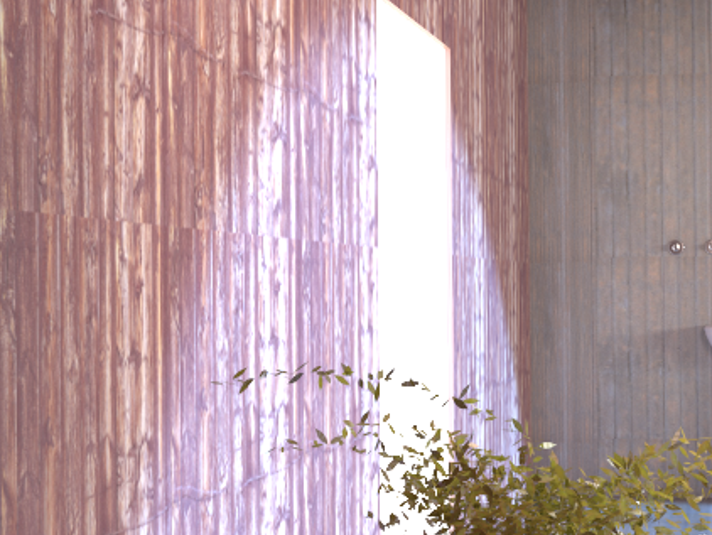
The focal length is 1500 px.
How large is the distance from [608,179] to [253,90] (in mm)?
4770

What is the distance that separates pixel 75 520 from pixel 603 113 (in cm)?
596

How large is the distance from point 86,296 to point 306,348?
4.63 feet

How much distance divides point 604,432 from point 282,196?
466 cm

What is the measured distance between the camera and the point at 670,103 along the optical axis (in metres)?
8.15

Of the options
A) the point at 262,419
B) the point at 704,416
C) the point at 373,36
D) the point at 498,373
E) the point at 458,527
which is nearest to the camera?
the point at 458,527

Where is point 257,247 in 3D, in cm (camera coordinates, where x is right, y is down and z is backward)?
(-25, -5, -375)

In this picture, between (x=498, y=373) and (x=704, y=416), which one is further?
(x=704, y=416)

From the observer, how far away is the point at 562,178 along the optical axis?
8289 millimetres

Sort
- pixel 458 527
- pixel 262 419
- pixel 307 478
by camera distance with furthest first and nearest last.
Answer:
pixel 307 478 > pixel 262 419 > pixel 458 527

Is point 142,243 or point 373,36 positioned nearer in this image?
point 142,243

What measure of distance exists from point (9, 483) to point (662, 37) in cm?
631

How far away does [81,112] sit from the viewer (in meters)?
2.78

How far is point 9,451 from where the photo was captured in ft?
8.18

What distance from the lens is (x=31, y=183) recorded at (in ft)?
8.47

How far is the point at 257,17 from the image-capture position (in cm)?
378

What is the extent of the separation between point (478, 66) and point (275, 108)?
120 inches

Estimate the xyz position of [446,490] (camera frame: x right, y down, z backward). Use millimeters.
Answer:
(121, 298, -1997)

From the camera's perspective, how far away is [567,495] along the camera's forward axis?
1.76 meters

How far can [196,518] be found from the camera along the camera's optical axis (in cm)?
333

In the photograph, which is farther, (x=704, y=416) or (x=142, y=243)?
(x=704, y=416)

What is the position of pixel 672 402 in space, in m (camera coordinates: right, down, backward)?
(1.73, 0.74, -8.12)

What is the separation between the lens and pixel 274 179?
389cm
